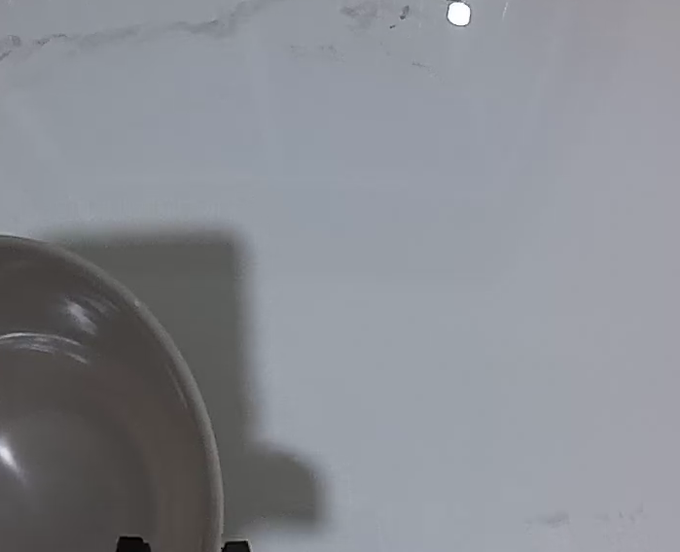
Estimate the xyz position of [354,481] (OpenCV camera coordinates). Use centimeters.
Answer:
(0.7, 7.3, 20.7)

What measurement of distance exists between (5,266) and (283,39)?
0.730 ft

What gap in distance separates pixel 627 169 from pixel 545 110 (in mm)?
50

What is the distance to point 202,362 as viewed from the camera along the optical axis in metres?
0.225

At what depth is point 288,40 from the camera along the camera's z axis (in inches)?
11.84

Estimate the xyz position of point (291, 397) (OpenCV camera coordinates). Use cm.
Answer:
(-1.8, 4.5, 21.9)

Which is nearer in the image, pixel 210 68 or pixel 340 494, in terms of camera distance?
pixel 340 494

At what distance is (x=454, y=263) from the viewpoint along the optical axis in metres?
0.246

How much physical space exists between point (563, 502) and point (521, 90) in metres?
0.196

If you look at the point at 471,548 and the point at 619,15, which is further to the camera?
the point at 619,15

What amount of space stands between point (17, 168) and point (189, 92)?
0.094m

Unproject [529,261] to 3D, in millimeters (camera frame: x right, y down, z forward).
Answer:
(82, -9, 248)

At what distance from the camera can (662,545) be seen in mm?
199

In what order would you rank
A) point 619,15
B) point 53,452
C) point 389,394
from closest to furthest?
point 53,452 → point 389,394 → point 619,15

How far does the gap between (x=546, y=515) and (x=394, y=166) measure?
15.7 centimetres

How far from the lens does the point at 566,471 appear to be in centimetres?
21.1

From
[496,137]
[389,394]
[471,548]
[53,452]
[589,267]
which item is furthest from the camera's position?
[496,137]

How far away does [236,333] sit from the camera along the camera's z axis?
230mm

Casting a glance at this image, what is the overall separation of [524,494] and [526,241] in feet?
0.342

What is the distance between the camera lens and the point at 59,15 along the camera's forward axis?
318 mm

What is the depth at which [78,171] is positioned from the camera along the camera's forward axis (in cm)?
26.4

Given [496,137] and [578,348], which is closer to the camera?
[578,348]

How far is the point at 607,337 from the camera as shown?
0.771 feet
